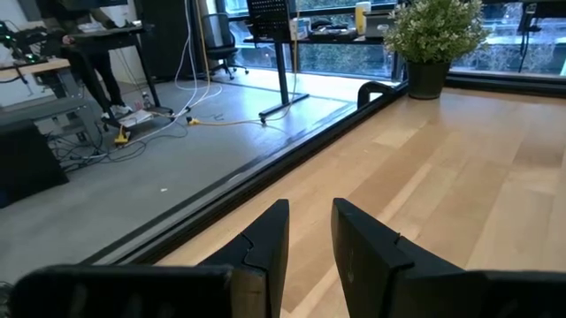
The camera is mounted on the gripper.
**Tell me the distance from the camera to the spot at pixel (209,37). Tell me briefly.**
About 3.96 m.

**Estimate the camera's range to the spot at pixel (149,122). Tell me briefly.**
Depth: 3.05 m.

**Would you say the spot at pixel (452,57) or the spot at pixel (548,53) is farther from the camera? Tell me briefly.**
The spot at pixel (548,53) lies farther out.

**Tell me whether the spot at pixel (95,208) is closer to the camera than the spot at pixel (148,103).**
yes

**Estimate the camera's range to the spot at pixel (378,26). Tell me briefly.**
Estimated at 1.89 m.

